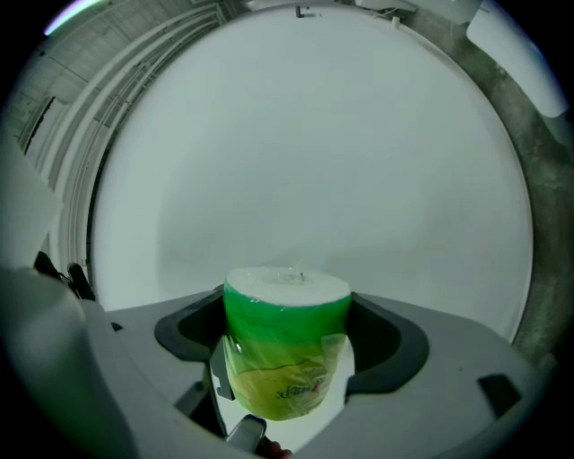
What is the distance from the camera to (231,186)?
0.671 feet

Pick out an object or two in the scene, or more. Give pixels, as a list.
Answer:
- wrapped roll (287, 355)

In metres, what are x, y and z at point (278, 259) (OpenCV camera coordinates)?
(-0.010, 0.046, 0.179)

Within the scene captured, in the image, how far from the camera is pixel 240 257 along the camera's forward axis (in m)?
0.188

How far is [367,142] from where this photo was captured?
174mm

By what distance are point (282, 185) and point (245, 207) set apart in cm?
6.4

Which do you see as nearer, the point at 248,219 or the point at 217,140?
the point at 248,219

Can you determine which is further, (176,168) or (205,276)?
(176,168)

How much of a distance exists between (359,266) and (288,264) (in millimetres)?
94

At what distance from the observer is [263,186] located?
0.639ft

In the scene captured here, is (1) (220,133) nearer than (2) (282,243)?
No

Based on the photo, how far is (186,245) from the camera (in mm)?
209

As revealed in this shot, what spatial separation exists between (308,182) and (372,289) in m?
0.171

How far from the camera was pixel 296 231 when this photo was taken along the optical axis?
179 millimetres

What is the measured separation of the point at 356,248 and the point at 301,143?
0.175 m

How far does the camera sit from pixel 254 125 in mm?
215

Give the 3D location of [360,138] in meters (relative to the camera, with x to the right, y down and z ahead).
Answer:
(0.119, -0.139, 0.177)

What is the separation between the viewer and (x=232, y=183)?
205 millimetres
